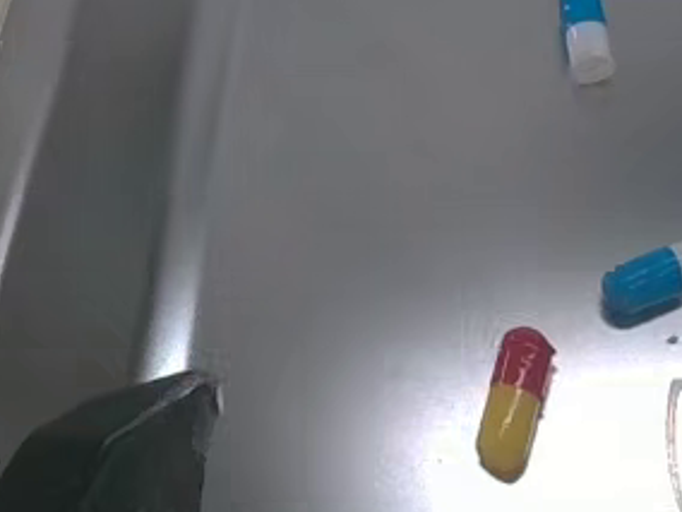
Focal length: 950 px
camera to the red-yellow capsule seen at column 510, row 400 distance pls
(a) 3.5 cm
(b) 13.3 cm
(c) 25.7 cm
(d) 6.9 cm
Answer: b
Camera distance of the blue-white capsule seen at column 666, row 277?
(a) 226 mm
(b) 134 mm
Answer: b
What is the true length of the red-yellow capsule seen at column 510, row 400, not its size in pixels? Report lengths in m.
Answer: 0.022 m
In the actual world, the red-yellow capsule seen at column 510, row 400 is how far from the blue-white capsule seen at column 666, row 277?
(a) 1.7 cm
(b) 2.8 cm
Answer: b
